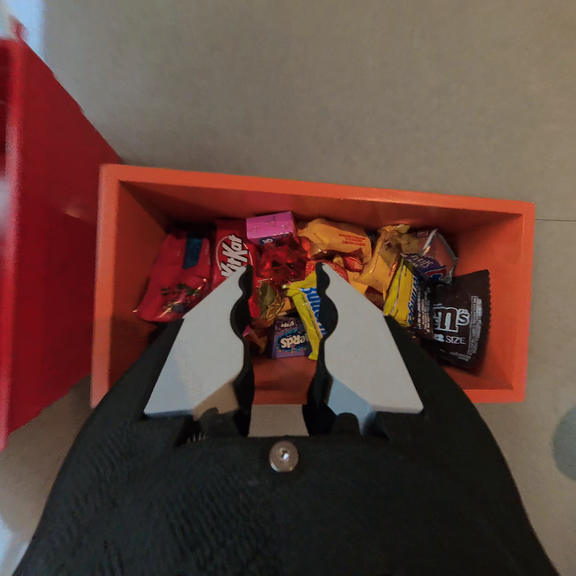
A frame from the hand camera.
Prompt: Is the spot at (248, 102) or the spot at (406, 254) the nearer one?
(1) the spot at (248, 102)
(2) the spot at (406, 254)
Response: 2

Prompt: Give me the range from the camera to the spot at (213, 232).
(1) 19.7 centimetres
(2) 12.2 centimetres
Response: 1

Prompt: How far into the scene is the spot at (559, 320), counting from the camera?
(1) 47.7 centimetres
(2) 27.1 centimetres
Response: 2

